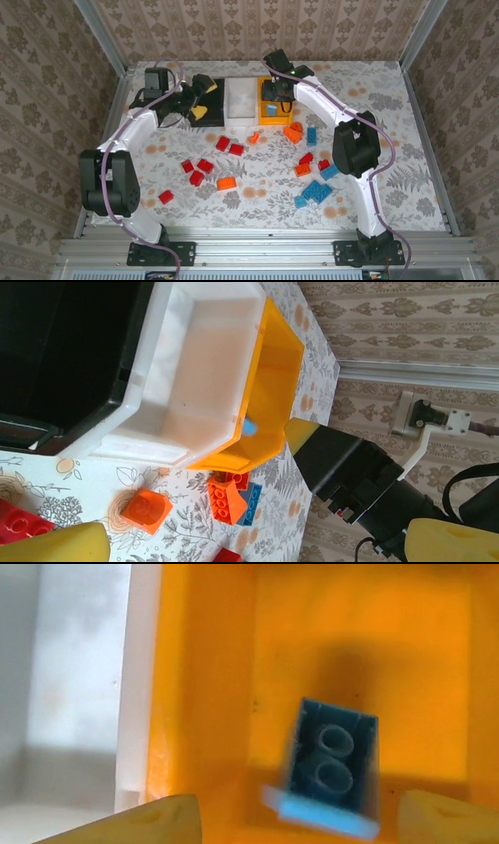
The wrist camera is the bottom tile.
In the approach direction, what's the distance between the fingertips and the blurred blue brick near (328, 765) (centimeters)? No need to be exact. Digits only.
5
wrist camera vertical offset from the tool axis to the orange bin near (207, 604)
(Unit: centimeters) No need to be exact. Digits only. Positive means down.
-2
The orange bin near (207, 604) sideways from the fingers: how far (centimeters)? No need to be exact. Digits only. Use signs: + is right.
-3
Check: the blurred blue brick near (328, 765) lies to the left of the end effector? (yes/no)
No
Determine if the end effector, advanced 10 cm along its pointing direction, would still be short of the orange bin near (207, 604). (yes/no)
No
